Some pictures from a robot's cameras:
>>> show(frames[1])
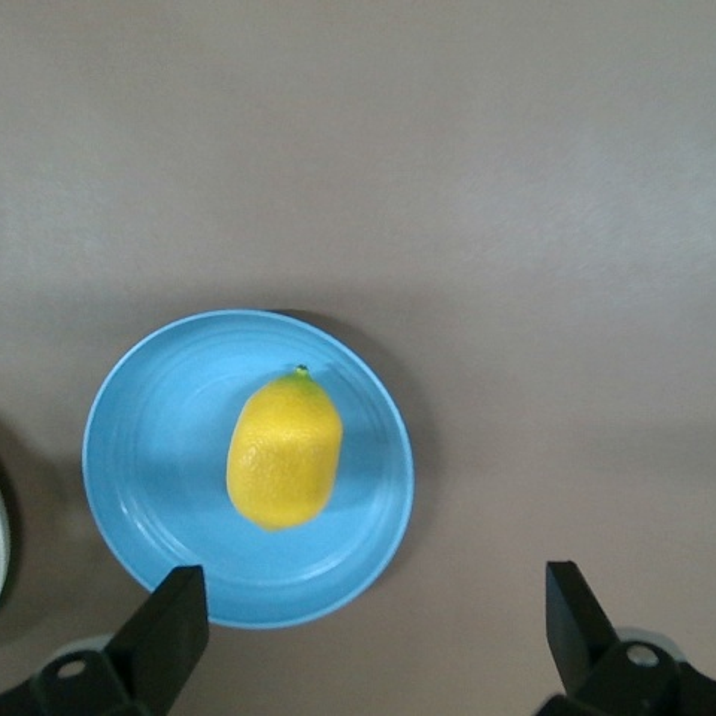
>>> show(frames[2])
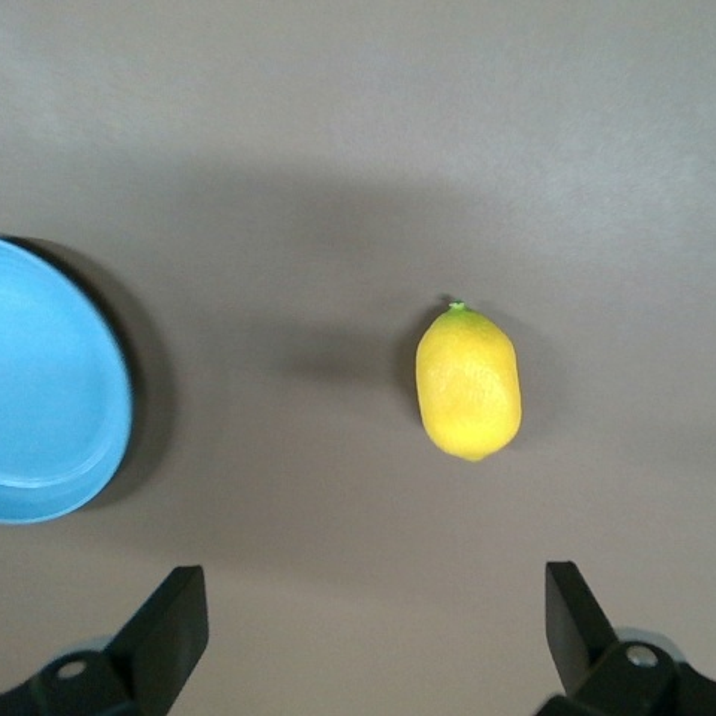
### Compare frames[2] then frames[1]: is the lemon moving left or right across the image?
left

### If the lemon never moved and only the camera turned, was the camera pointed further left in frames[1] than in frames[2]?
no

